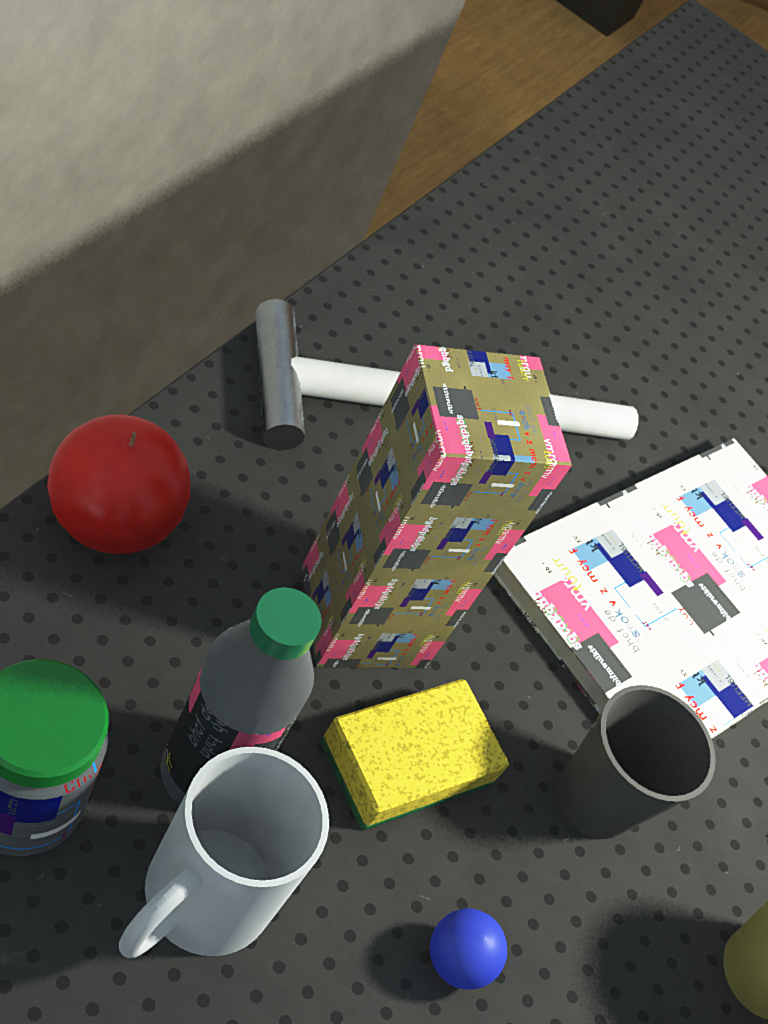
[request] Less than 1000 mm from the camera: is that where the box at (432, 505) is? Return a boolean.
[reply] true
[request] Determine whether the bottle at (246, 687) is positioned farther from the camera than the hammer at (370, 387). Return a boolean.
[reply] false
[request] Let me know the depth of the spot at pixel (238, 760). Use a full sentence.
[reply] From the viewpoint of this photo, the spot at pixel (238, 760) is 621 mm away.
